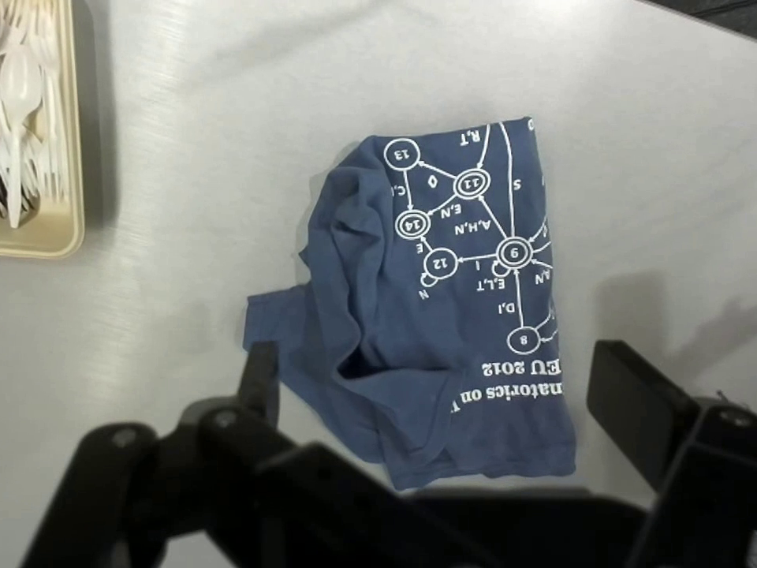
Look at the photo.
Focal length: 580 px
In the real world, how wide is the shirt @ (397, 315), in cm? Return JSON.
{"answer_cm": 26.4}
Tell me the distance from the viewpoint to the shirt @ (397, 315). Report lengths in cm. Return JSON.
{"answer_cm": 48.0}
